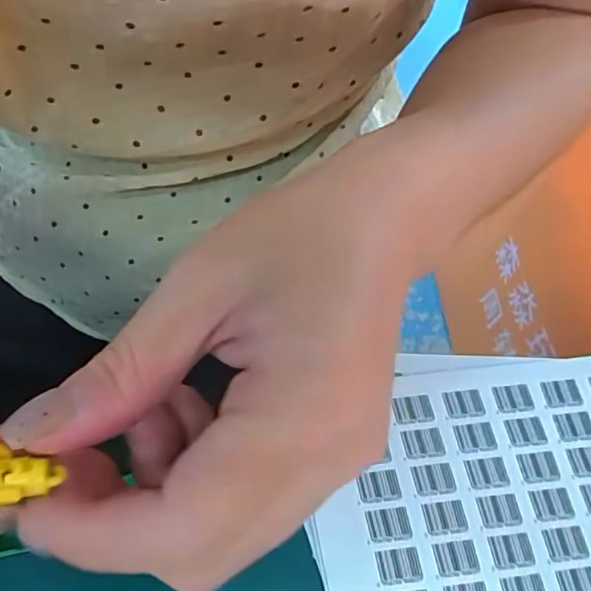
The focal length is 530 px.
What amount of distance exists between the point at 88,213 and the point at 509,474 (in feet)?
0.781

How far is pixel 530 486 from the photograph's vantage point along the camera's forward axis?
204 mm

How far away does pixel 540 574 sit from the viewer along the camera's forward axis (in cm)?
18.9

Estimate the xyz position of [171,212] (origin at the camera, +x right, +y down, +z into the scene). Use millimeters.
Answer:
(-74, -46, 294)

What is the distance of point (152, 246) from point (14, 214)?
86mm

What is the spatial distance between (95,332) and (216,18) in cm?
22.9

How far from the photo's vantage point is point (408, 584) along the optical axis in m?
0.177

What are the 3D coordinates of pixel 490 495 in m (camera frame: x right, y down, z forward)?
(0.066, 0.072, 0.198)

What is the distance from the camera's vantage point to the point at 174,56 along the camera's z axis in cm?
21.5

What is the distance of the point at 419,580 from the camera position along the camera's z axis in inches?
7.02

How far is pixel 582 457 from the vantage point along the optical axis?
0.702 feet

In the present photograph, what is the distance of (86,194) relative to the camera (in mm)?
284

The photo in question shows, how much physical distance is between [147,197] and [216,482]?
22.9 centimetres

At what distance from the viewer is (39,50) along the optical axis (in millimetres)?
202

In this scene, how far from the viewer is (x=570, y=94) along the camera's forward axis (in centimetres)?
23.8

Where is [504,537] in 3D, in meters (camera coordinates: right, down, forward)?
(0.069, 0.085, 0.192)
